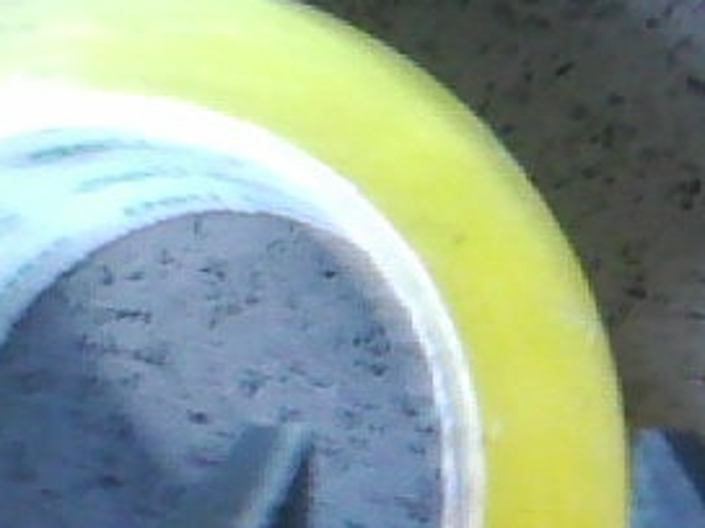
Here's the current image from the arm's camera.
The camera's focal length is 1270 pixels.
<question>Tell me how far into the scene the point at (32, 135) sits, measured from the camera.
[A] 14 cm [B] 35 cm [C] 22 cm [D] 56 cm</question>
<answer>A</answer>
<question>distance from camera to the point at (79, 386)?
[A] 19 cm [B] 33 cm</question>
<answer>A</answer>
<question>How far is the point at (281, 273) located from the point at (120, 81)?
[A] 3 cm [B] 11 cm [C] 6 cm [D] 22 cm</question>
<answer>C</answer>
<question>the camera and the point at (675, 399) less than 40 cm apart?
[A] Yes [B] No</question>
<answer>A</answer>
